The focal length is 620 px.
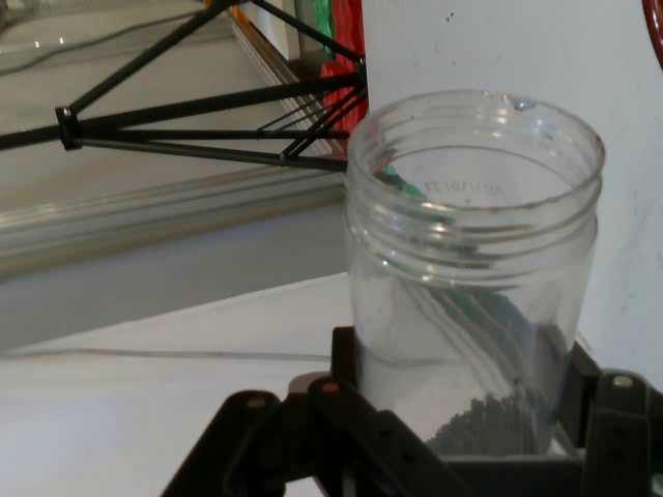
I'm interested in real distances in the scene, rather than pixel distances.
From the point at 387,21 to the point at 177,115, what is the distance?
35.6 centimetres

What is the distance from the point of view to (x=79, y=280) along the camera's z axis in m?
1.012

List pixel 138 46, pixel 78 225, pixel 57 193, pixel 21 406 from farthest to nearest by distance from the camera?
pixel 138 46, pixel 57 193, pixel 78 225, pixel 21 406

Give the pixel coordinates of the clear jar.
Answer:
(471, 269)

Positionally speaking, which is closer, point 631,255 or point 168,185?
point 631,255

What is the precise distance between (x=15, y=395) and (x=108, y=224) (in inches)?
14.54

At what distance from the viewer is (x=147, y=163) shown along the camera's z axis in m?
1.447

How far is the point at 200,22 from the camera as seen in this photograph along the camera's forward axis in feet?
2.830

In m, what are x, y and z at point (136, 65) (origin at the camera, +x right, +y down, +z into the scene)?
(-0.267, -0.252, 0.866)

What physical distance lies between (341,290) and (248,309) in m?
0.137

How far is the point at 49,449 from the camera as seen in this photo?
0.712 meters

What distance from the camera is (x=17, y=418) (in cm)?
75.8

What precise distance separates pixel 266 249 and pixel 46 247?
37.7 cm

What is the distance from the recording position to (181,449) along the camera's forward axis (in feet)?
2.276

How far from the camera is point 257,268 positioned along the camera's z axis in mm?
987

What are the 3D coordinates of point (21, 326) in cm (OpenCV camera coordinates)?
(-44.8, 11.3, 91.6)

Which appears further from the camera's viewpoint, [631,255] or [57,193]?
[57,193]

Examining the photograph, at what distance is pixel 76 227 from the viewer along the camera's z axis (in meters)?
1.073
